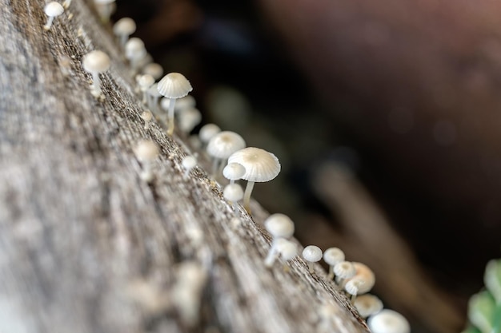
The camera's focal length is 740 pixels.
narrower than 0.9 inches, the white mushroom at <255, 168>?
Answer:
yep
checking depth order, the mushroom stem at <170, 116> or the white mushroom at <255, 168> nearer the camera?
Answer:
the white mushroom
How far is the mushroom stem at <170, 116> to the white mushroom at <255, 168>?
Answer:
2.9 centimeters
